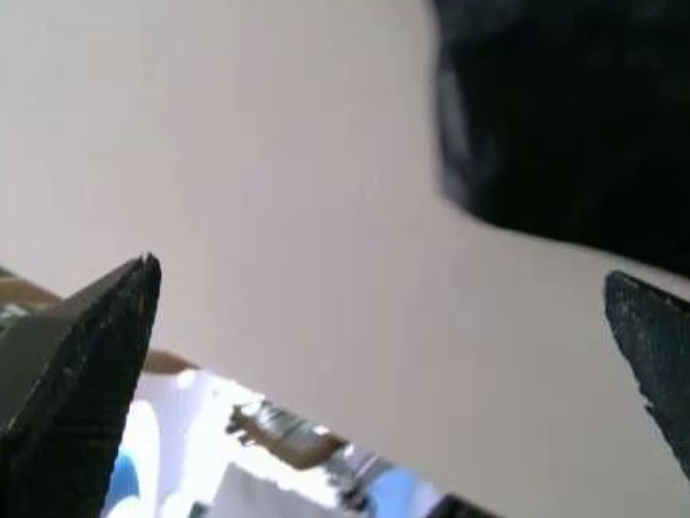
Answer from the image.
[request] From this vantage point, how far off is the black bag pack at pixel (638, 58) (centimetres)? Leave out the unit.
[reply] 30.4
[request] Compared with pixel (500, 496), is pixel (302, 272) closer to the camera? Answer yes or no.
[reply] Yes.
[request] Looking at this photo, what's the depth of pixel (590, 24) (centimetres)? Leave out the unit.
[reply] 30.2
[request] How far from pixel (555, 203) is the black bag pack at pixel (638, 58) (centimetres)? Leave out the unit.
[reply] 9.2
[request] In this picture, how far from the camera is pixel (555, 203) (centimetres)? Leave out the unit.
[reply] 37.4
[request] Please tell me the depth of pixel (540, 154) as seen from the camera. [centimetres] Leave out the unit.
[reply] 35.5
